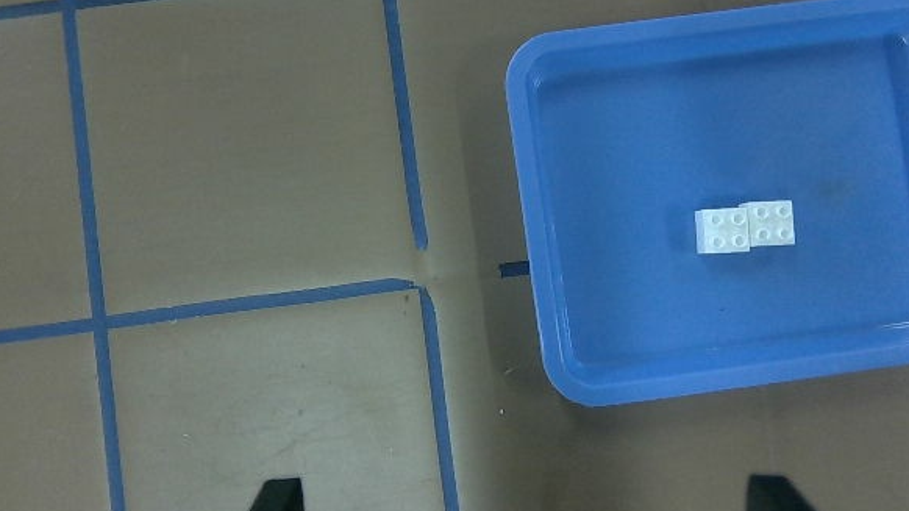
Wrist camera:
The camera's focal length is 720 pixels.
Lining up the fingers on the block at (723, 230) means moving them 16.7 cm right and 1.5 cm up.
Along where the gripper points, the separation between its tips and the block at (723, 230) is 36.0 cm.
